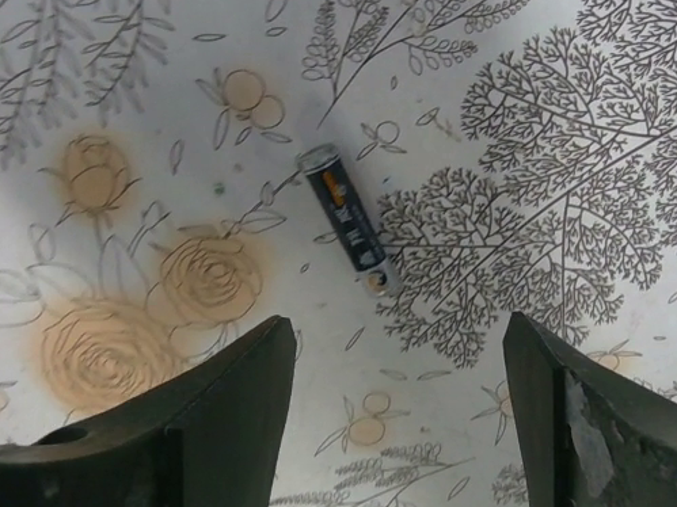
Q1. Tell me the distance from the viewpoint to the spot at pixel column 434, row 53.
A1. 14.2 centimetres.

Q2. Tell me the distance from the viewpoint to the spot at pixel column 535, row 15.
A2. 13.7 centimetres.

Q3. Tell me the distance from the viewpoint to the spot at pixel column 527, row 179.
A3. 15.2 centimetres.

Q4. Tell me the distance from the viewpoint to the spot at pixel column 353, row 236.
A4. 14.9 centimetres.

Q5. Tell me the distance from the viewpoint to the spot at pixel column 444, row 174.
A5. 15.2 centimetres.

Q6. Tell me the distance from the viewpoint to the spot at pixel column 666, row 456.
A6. 5.7 centimetres.

